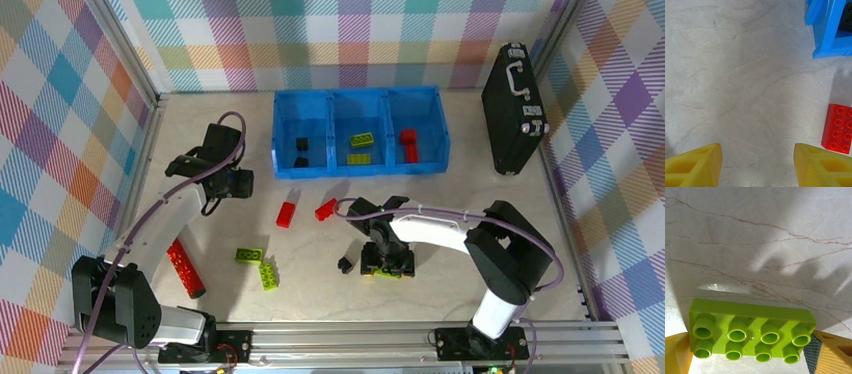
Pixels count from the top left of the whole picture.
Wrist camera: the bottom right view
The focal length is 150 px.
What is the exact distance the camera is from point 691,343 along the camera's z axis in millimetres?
80

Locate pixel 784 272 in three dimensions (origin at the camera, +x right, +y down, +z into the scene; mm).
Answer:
(12, -4, 73)

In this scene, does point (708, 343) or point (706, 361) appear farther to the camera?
point (706, 361)

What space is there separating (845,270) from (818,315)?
1.15 inches

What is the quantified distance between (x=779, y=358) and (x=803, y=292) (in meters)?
0.06

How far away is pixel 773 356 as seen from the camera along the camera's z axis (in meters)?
0.09

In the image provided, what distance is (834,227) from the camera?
0.06m

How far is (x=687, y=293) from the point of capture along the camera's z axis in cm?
7.3

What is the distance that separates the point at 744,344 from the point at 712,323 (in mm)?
25

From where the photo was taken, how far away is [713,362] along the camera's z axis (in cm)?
10.5

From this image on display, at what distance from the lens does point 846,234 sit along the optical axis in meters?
0.07

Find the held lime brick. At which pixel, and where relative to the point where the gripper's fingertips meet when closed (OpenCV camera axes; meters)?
[740,311], offset (-0.003, -0.020, -0.019)

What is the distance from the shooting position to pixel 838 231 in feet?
0.21

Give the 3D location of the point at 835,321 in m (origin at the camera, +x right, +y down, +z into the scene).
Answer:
(0.045, 0.025, 0.094)

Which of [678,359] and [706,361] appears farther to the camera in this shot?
[706,361]

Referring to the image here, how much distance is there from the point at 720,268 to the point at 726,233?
1.6 centimetres

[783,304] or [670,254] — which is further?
[783,304]

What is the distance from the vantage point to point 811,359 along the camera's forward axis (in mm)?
86
